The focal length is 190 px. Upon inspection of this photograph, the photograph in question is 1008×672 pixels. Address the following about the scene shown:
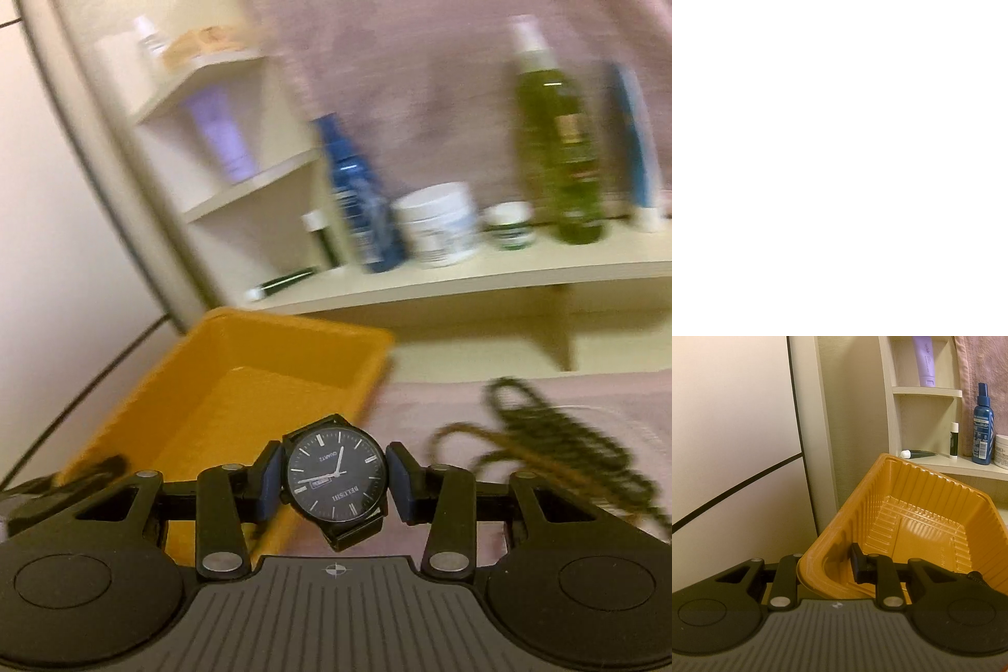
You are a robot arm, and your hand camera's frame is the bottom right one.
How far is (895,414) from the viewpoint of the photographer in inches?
11.58

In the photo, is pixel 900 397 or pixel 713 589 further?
pixel 900 397

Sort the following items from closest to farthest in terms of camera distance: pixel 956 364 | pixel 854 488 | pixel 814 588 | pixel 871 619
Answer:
1. pixel 871 619
2. pixel 814 588
3. pixel 956 364
4. pixel 854 488

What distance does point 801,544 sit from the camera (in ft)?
1.55

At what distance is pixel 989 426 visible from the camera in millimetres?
243

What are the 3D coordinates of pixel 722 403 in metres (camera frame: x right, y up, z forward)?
(-0.181, 0.154, 0.228)

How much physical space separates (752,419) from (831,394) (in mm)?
189

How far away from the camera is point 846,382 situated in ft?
1.19

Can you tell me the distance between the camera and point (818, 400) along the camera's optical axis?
0.37m

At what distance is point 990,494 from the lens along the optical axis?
0.34m

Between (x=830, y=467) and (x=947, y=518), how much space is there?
0.903 ft

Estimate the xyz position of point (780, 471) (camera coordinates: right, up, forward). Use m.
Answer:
(-0.122, 0.067, 0.377)

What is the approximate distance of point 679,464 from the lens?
0.622 feet

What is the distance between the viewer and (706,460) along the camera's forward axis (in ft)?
0.75

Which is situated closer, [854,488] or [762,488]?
[762,488]

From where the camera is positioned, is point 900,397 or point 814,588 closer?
point 814,588

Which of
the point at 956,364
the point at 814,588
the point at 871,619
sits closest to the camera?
the point at 871,619

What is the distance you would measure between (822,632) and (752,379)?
14.55 inches

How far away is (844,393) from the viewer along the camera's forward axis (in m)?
0.38

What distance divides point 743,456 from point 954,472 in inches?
14.16

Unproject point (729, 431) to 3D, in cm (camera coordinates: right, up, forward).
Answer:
(-17.5, 11.5, 25.5)

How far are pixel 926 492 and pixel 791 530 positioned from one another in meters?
0.30

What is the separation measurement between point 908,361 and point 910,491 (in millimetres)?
262
